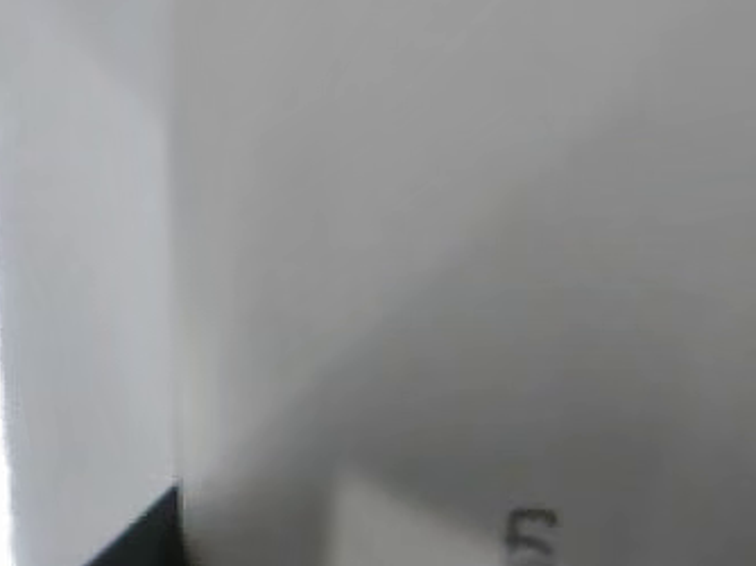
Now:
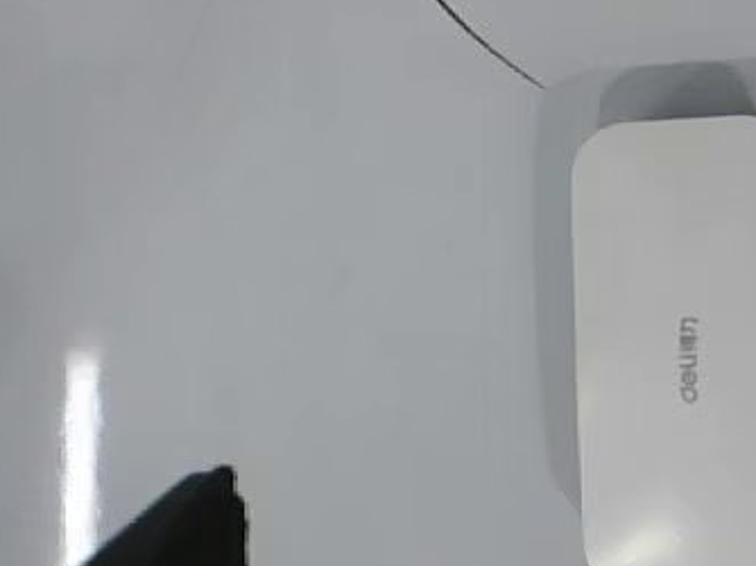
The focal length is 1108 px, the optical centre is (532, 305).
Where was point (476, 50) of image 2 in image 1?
out of view
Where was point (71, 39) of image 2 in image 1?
out of view
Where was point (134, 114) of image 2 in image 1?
out of view
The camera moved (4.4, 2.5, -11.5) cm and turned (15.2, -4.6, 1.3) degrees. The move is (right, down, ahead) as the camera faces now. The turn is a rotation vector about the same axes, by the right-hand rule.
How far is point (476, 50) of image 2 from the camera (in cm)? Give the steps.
In image 1: out of view, so can't triangulate
Depth ≈ 33.9 cm
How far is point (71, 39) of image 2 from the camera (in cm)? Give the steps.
In image 1: out of view, so can't triangulate
Depth ≈ 36.4 cm
